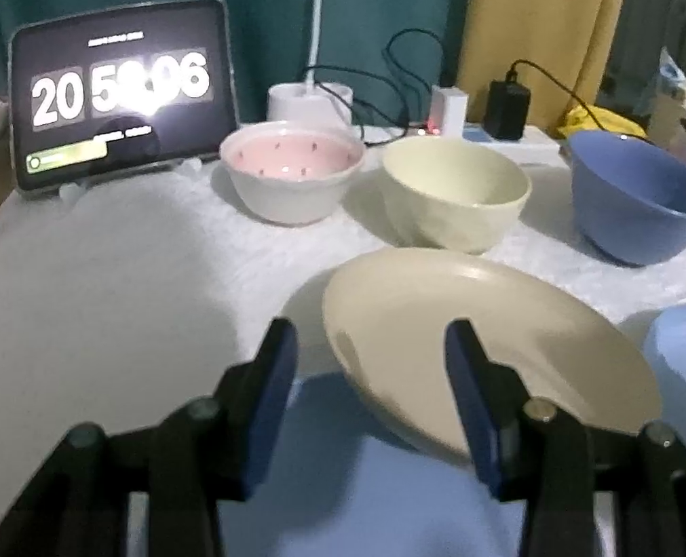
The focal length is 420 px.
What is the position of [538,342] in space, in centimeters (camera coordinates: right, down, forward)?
(11.9, 4.2, 23.5)

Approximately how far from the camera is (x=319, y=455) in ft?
0.624

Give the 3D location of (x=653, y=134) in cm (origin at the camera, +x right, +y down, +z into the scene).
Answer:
(46.6, -20.3, 47.0)

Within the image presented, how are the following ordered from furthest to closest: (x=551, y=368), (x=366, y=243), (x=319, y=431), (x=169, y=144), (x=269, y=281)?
(x=169, y=144) → (x=366, y=243) → (x=269, y=281) → (x=551, y=368) → (x=319, y=431)

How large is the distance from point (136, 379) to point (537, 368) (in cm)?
23.3

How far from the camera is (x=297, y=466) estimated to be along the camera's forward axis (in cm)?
18.5

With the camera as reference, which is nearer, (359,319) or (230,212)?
(359,319)

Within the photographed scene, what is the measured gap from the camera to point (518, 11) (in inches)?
14.93

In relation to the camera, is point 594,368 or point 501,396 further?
point 594,368

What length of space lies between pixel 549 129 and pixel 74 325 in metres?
0.595

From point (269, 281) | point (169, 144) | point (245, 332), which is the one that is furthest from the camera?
point (169, 144)

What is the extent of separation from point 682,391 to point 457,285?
0.185 meters

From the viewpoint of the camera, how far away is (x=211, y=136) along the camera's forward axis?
39.7 centimetres

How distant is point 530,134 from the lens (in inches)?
18.67

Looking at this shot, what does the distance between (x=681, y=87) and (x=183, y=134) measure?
0.640 metres

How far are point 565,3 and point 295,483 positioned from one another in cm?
54.3

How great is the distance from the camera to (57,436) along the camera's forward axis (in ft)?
0.589

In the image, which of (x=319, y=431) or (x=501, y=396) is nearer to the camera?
(x=501, y=396)

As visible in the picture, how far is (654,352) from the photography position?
0.733 ft

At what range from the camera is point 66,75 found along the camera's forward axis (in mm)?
315

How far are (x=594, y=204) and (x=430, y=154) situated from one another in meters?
0.150

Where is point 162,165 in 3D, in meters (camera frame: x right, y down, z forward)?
(-0.191, -0.113, 0.397)

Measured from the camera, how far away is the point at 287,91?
416 mm
